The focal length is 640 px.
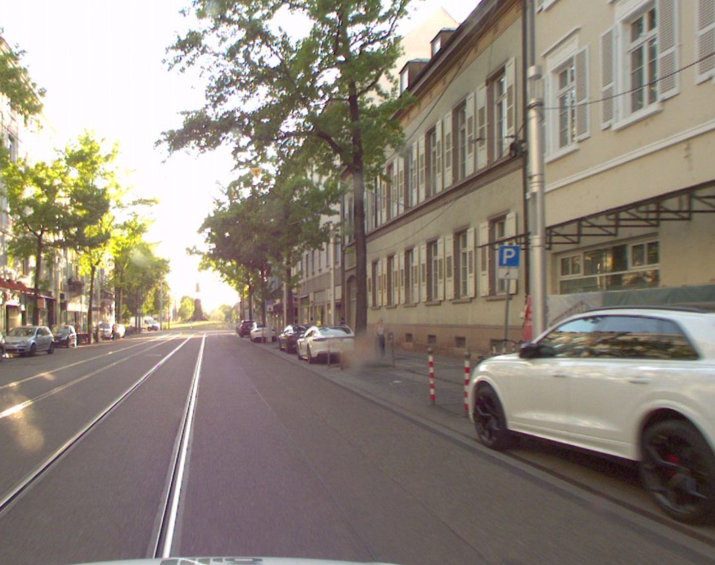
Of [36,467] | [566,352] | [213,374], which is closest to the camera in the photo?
[36,467]

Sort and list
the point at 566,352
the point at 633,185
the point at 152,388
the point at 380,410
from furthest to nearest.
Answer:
the point at 633,185 → the point at 152,388 → the point at 380,410 → the point at 566,352

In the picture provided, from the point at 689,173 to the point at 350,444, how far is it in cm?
941

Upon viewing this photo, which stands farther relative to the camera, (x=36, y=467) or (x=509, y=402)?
(x=509, y=402)

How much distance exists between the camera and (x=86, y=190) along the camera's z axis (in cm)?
3536

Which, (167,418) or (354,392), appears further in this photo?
(354,392)

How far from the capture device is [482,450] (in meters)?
8.18

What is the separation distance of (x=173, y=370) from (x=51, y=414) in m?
9.55

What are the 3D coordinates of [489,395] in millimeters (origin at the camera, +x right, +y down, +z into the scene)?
(1538, 1424, 8565)

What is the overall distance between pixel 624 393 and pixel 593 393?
432mm

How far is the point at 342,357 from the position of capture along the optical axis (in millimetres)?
23399

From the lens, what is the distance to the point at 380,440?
8336 mm

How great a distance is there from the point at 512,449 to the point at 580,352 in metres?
1.87

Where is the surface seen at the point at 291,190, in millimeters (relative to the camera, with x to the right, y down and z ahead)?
(-3757, -4833, 34312)

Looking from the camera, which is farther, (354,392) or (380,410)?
(354,392)

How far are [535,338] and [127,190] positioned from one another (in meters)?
47.8

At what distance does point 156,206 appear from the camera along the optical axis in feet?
180

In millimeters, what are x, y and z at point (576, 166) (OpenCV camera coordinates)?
(5025, -2750, 17520)

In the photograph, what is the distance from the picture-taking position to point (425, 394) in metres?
13.6

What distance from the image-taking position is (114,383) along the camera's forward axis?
1452 cm

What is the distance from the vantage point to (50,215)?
1228 inches

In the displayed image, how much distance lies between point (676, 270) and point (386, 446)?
334 inches

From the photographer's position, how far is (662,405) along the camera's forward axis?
5886 millimetres
